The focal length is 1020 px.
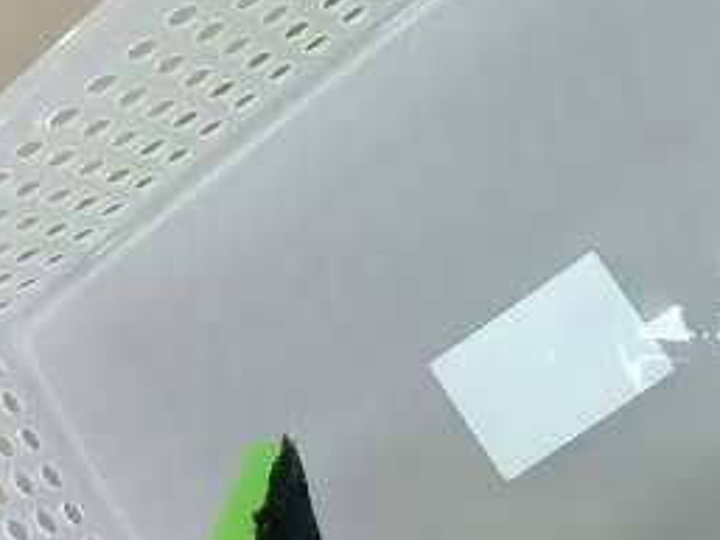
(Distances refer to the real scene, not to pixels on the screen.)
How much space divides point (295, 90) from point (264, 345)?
6.7 cm

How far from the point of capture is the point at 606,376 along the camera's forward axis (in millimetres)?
240

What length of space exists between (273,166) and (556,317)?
85 millimetres

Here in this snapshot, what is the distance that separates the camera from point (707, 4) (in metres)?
0.23

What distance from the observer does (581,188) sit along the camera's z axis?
242mm

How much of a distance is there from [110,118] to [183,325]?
0.222 ft

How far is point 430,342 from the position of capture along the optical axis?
254mm

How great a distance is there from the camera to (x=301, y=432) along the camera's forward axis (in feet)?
0.87

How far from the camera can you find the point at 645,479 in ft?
0.78

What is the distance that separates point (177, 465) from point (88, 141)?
95 mm

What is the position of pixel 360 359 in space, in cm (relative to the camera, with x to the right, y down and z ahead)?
(0.0, 2.3, 26.1)

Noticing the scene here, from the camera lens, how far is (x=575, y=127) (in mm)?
242

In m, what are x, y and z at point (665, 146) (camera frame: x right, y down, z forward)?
(0.073, -0.029, 0.235)

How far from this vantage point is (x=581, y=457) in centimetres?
24.2

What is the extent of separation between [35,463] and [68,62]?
122mm

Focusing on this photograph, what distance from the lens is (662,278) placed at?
235mm

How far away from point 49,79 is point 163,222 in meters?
0.08

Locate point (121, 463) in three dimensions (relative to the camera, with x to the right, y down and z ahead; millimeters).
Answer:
(-69, 56, 285)
